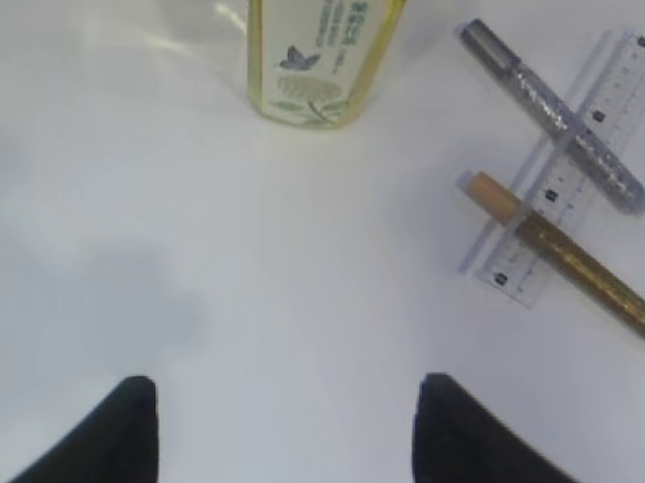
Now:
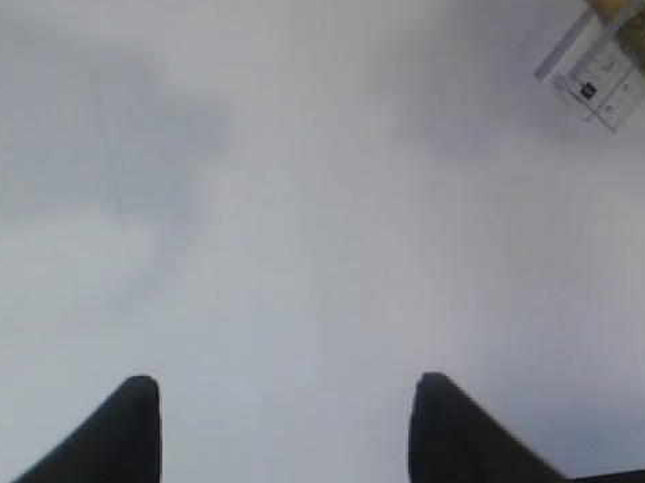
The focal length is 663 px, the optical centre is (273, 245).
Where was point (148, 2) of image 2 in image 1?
[149, 244]
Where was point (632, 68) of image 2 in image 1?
[536, 258]
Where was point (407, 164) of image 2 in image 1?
[367, 350]
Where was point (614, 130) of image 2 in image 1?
[529, 307]
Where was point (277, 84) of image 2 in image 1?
[253, 295]
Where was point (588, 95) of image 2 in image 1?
[501, 282]
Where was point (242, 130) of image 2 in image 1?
[228, 334]
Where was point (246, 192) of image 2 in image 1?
[235, 385]
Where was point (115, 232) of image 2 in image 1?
hidden
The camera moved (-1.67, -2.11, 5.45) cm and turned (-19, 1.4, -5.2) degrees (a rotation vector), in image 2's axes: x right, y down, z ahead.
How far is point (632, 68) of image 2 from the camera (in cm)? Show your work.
In image 1: (536, 258)
Lens distortion: small
Without the rotation = (536, 258) rotated by (19, -1.4, 5.2) degrees = (536, 57)
Disparity in x = 536 - 632 = -96 px
Pixels from centre = 536 - 273 = 263 px
Depth = (focal length × move right - pixels from centre × move ahead) / disparity = (663 × (-1.67) - 263 × 5.45) / (-96) = (-1107.21 - 1433.35) / (-96) = -2540.56 / (-96) = 26.5 cm
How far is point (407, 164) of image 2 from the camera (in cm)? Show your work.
In image 1: (367, 350)
Lens distortion: small
Without the rotation = (367, 350) rotated by (19, -1.4, 5.2) degrees = (351, 136)
Disparity in x = 351 - 407 = -56 px
Pixels from centre = 351 - 273 = 78 px
Depth = (focal length × move right - pixels from centre × move ahead) / disparity = (663 × (-1.67) - 78 × 5.45) / (-56) = (-1107.21 - 425.1) / (-56) = -1532.31 / (-56) = 27.4 cm
